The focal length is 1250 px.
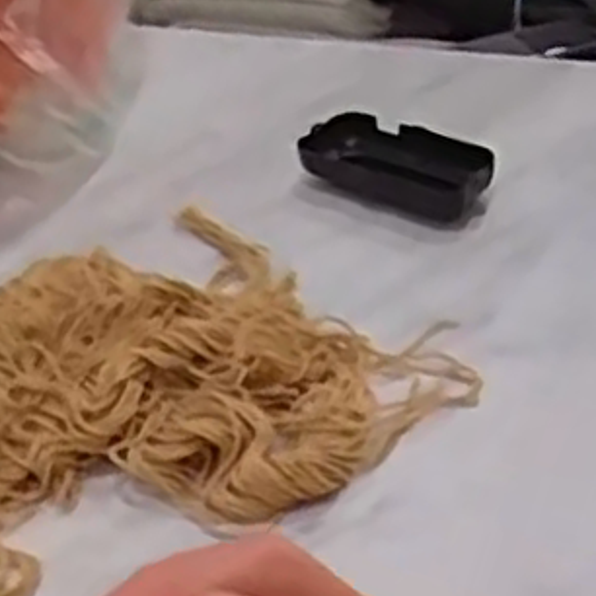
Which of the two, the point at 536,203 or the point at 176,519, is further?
the point at 536,203

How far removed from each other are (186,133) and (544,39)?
30.0 centimetres

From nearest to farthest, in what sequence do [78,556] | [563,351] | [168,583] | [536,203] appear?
[168,583]
[78,556]
[563,351]
[536,203]

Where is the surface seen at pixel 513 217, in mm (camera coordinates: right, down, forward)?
(112, -42, 647)

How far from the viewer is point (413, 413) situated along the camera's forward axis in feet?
1.77

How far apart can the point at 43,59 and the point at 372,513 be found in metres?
0.33

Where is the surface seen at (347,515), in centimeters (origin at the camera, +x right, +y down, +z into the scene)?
(2.0, 8.6, 50.2)

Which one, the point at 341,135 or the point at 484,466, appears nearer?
the point at 484,466

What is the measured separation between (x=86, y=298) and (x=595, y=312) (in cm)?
23.3

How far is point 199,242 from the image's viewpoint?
67.2 cm

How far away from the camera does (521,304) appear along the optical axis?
0.59 metres

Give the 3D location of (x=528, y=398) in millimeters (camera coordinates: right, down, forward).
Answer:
(100, 43, 541)

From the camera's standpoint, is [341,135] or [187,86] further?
[187,86]

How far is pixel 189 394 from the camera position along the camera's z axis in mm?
537

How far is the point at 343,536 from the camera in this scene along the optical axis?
49.5cm

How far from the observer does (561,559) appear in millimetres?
476

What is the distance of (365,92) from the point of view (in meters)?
0.75

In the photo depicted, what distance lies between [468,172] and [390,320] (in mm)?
111

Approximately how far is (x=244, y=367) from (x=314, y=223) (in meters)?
0.16

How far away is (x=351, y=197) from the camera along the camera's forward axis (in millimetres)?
678

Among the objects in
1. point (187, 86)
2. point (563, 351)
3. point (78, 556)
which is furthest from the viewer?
point (187, 86)

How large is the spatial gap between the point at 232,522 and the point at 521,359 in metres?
0.15

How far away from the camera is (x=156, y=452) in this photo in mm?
513
